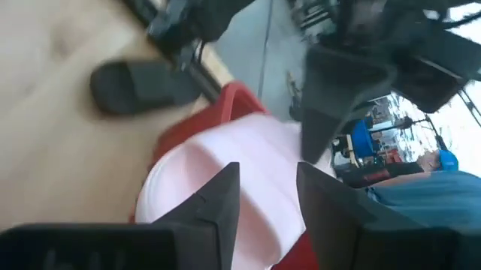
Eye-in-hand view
If a robot cleared objects in order of distance from the camera, farthest first, would the black slide located at <136, 86> be cleared before the pink slide located at <254, 141>?
(1) yes
(2) no
1
In a pixel editor, which arrow, right or left, would you hold to drag a marker placed on the black slide located at <136, 86> over to the pink slide located at <254, 141>?
(1) left
(2) right
2
If the image were flipped so that left becomes right, which side of the pink slide located at <254, 141> would the black slide located at <136, 86> be on, right or left?
(1) right
(2) left
1
